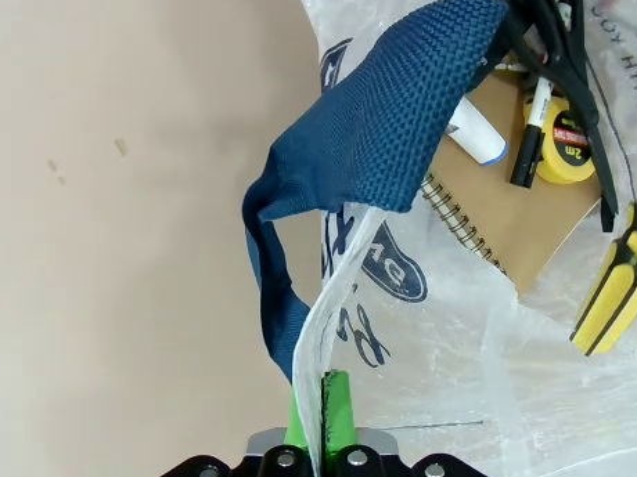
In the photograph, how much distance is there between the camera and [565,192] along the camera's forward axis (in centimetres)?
31.0

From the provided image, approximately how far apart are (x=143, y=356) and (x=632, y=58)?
1.336ft

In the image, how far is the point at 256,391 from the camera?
373mm

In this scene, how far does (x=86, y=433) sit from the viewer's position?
384mm

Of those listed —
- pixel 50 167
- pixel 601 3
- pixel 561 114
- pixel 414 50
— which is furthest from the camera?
pixel 50 167

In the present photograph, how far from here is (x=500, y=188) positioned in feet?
0.95

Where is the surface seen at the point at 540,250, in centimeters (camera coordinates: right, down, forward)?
(14.2, 0.7, 30.0)

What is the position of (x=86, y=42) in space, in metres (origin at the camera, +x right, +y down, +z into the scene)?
(-0.172, -0.146, 0.325)

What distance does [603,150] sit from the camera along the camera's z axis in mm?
287

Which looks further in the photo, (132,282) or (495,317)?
(132,282)

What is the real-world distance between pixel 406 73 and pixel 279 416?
0.33 metres

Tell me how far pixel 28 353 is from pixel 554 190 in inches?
16.91

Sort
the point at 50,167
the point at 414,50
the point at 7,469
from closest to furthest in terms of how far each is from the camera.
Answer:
1. the point at 414,50
2. the point at 50,167
3. the point at 7,469

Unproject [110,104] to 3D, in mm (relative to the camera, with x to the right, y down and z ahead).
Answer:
(-151, -98, 334)

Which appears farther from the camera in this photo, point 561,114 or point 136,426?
point 136,426

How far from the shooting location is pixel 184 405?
1.235ft

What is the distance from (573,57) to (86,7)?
33.8cm

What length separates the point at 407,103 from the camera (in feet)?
0.34

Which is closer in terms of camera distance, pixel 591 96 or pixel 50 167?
pixel 591 96

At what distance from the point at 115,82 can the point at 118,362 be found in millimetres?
216

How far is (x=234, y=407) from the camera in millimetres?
376

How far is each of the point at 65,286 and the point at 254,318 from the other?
0.15 m

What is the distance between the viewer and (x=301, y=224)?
13.70 inches
